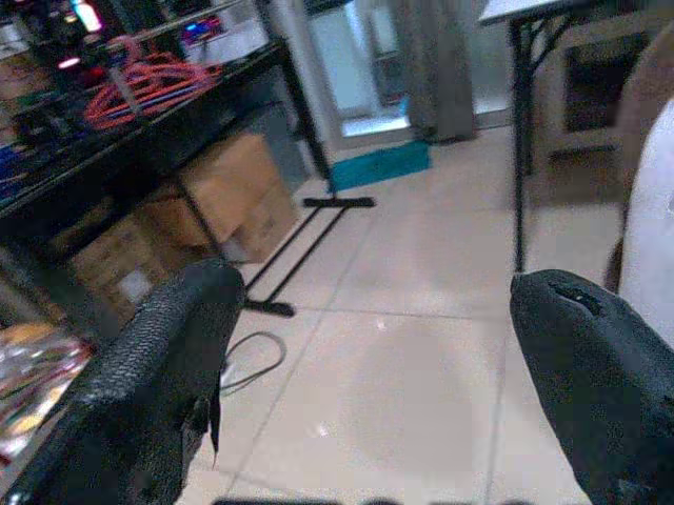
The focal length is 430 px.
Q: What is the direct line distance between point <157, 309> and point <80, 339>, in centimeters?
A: 115.0 cm
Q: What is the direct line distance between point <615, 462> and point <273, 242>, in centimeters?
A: 157.5 cm
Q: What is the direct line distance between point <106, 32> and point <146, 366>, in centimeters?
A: 128.1 cm
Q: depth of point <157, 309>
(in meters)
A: 0.071 m
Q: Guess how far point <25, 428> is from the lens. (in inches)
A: 36.1 in
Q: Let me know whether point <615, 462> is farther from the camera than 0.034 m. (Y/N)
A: Y
